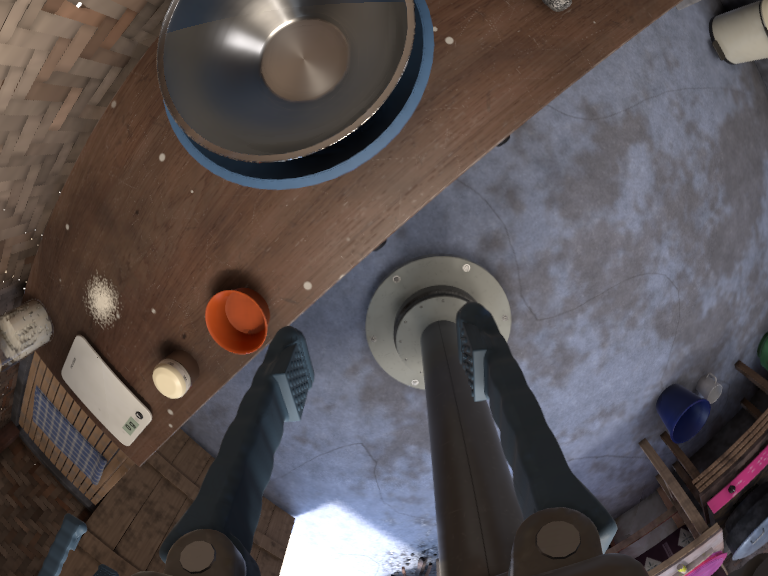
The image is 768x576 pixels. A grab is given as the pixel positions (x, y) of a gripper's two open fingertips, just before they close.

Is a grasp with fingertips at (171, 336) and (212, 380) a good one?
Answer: No

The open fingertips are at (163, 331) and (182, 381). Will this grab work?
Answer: No

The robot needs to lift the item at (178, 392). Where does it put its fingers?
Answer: [[158, 354], [194, 392]]

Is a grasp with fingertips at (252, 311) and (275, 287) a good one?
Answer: Yes

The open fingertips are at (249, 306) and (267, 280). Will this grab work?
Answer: Yes

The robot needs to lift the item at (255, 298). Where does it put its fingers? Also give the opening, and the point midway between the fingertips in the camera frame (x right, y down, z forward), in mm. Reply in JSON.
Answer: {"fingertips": [[250, 311], [275, 283]], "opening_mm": 58, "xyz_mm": [-163, 14, 469]}

